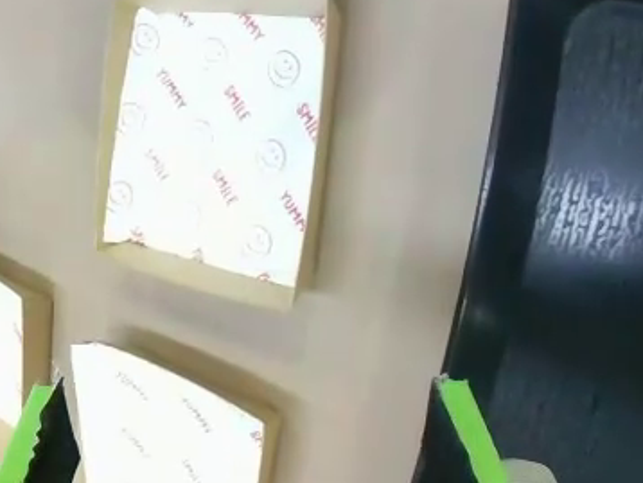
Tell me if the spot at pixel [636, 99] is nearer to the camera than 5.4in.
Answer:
No.
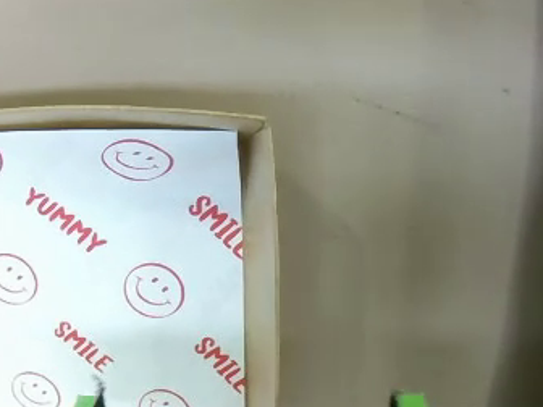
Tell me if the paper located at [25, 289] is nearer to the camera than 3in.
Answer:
No.
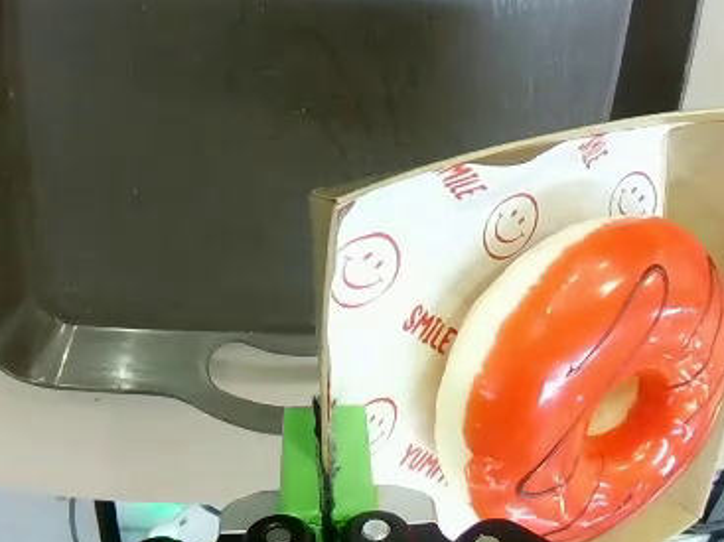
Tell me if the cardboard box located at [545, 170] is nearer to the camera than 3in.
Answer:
No.
